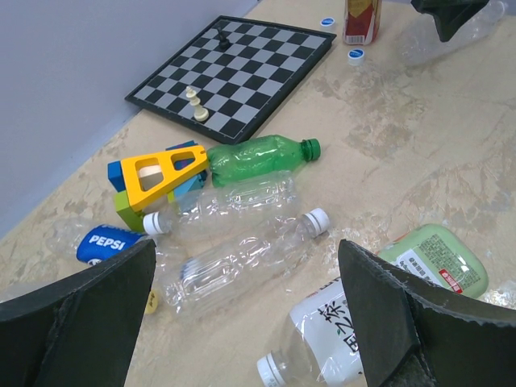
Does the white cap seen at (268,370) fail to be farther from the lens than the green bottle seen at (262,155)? yes
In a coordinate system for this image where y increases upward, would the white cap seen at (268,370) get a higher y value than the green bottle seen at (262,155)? no
